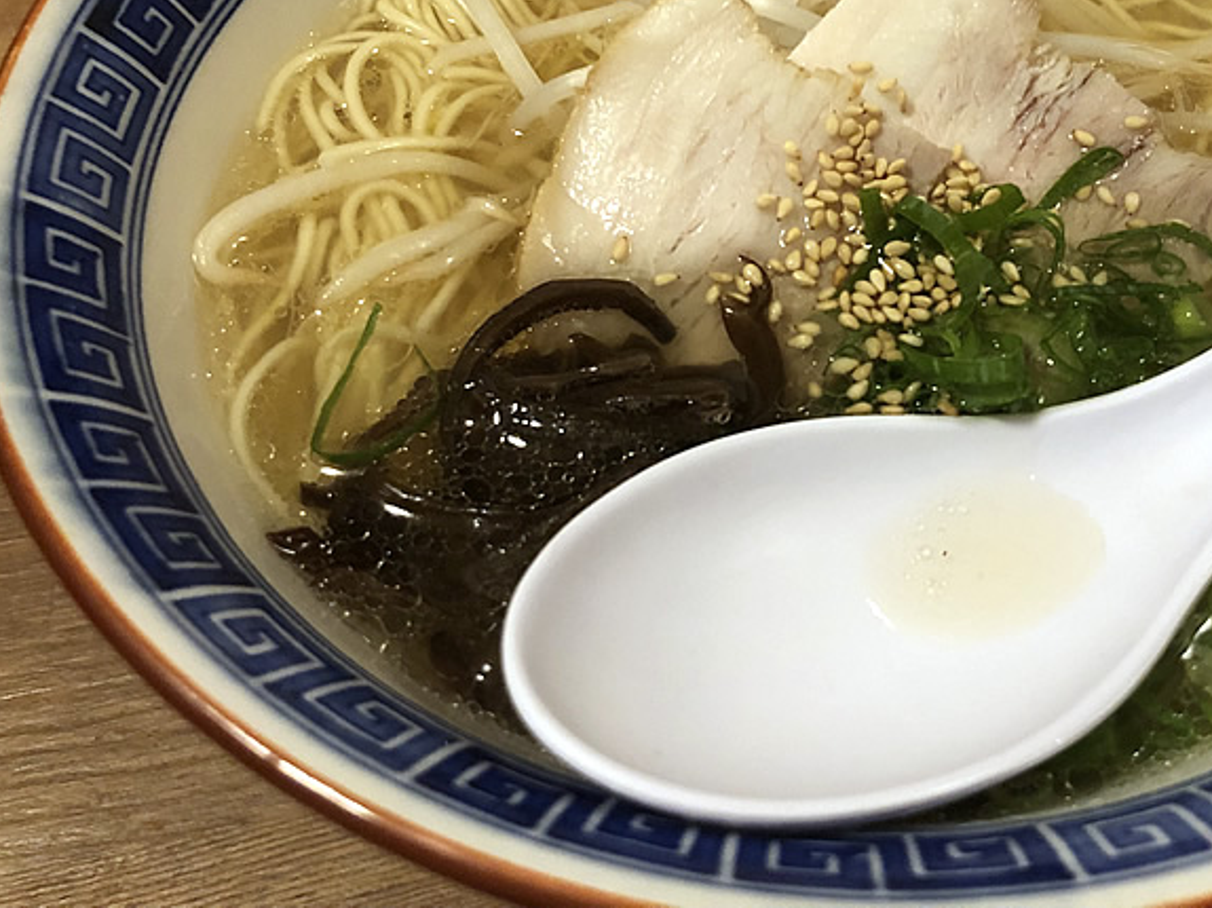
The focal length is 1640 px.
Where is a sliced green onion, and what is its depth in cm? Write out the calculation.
Pixel: (387, 438)
Edges: (351, 467), (379, 305)
Size in pixels = √((379 − 351)² + (467 − 305)²) = 164 px
Actual size ≈ 1.9 cm
Distance from the camera = focal length × actual size ÷ size in pixels = 1640 × 1.9 ÷ 164 = 19.0 cm
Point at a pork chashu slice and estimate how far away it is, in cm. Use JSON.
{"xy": [1012, 87], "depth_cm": 21.9}
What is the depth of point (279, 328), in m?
0.207
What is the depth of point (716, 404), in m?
0.188
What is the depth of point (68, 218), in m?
0.177
